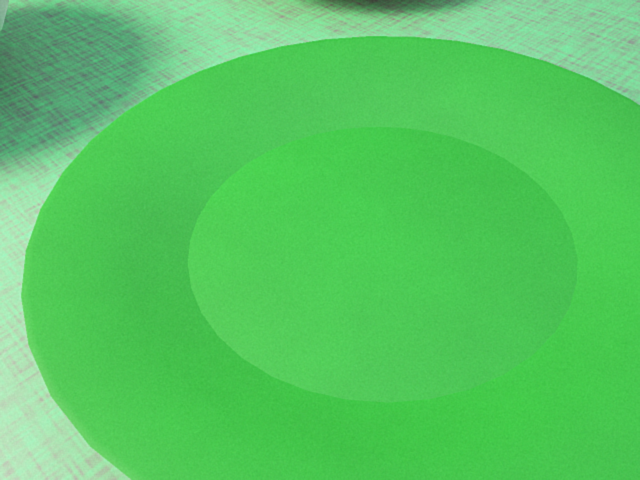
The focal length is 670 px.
estimated depth of pixel column 386, row 279:
9.9 inches
the plate at pixel column 351, row 271 range from camera:
10.1 inches
depth to pixel column 225, row 164:
12.0 inches
pixel column 422, row 27 / the plate at pixel column 351, row 271 distance:
8.2 inches
estimated depth of pixel column 107, row 451:
7.3 inches
